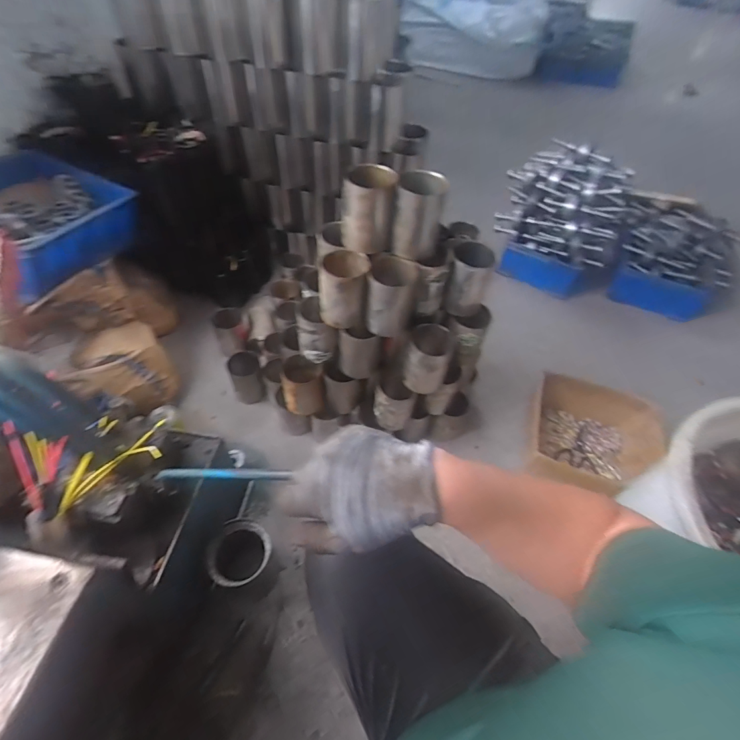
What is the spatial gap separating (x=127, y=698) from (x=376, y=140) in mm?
1388

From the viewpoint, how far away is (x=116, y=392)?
96.2 cm

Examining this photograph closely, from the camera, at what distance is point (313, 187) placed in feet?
4.29

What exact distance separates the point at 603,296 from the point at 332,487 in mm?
1600

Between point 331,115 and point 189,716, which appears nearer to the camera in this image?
point 189,716

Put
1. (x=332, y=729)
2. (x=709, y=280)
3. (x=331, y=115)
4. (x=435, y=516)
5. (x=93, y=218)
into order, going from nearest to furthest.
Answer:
1. (x=435, y=516)
2. (x=332, y=729)
3. (x=93, y=218)
4. (x=331, y=115)
5. (x=709, y=280)

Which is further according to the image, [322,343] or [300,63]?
[300,63]

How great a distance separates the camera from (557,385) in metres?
1.16

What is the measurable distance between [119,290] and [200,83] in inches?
25.32

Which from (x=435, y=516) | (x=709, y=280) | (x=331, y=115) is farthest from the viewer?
(x=709, y=280)

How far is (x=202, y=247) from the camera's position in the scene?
1224 millimetres

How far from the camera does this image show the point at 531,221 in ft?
4.58

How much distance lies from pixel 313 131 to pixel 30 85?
0.72 meters

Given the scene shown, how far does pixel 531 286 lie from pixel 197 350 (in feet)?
4.13

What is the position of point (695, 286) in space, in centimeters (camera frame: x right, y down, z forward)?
(106.9, -27.5, 131.7)

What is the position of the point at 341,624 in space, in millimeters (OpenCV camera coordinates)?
(-33, 298, 471)

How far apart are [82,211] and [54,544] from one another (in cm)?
81.0

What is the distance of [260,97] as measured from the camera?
1155 mm

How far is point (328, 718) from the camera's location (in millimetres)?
732

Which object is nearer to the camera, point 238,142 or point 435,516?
point 435,516

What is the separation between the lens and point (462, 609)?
0.50 m

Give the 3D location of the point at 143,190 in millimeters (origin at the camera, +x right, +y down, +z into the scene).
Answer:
(-628, -497, 1114)

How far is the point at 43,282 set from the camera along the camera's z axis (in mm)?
902
